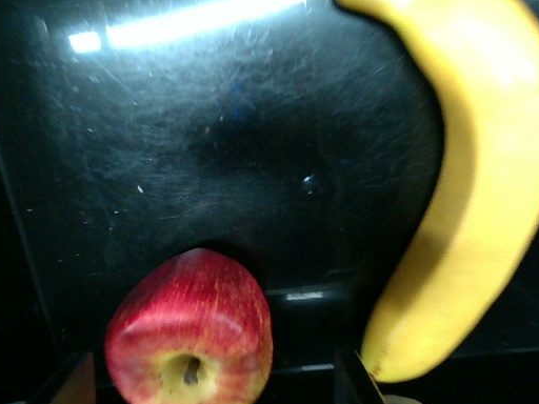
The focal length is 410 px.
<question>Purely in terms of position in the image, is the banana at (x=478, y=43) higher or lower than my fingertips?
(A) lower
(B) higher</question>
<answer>(B) higher</answer>
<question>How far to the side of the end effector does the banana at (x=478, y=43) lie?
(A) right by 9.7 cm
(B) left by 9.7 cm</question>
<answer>(A) right by 9.7 cm</answer>
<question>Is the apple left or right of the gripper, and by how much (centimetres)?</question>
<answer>Left by 0.9 cm</answer>
